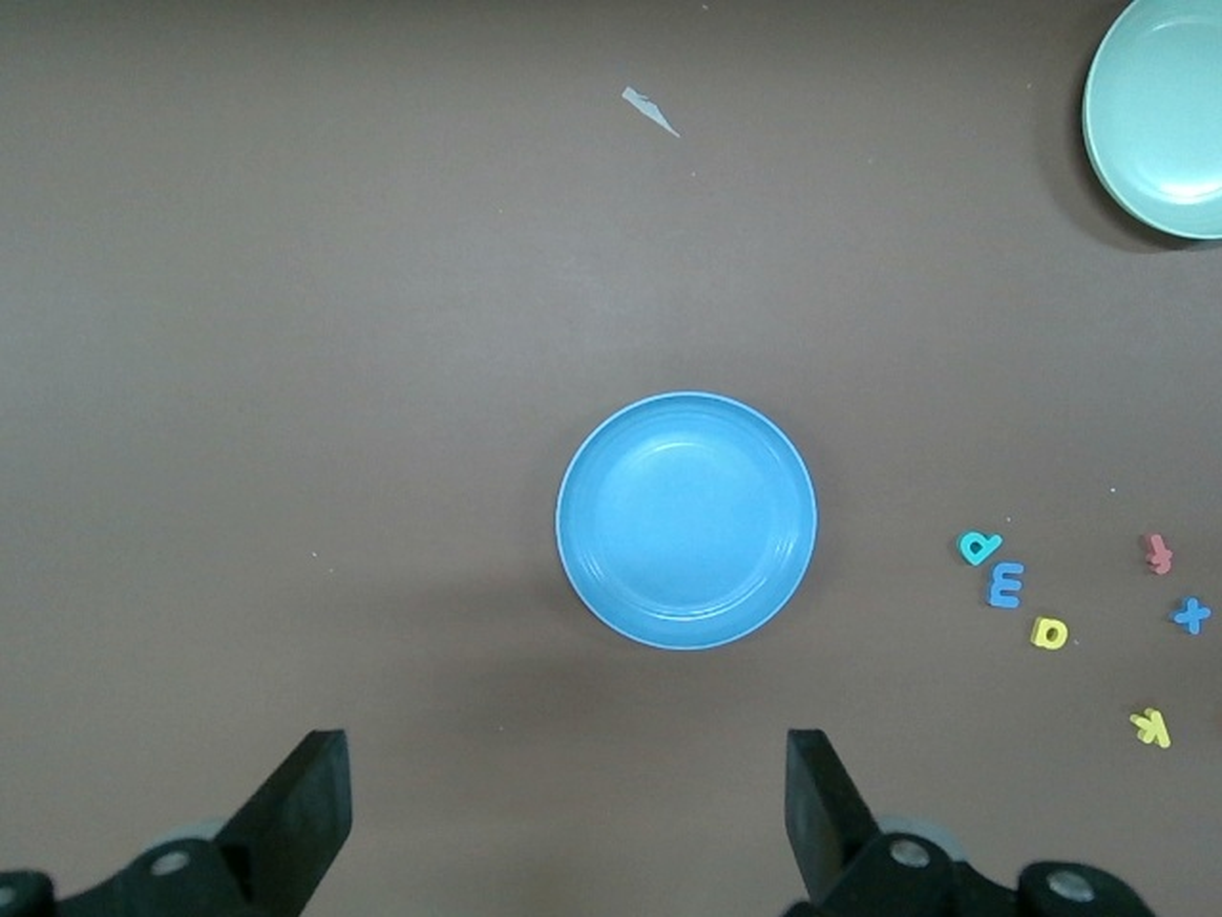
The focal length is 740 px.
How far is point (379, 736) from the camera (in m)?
0.592
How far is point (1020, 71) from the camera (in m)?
0.563
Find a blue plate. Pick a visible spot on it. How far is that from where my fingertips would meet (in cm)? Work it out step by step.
Where the fingertips would meet: at (570, 746), depth: about 16.4 cm
Blue plate: at (684, 511), depth: about 57.9 cm
Forward = object depth - fingertip depth = 57.9 - 16.4 = 41.5 cm
Right of the fingertips: about 6.3 cm
Down from the fingertips: about -2.8 cm
Straight-line distance = sqrt(forward^2 + right^2 + down^2) = sqrt(41.5^2 + 6.3^2 + (-2.8)^2) = 42.1 cm
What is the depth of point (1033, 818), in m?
0.614
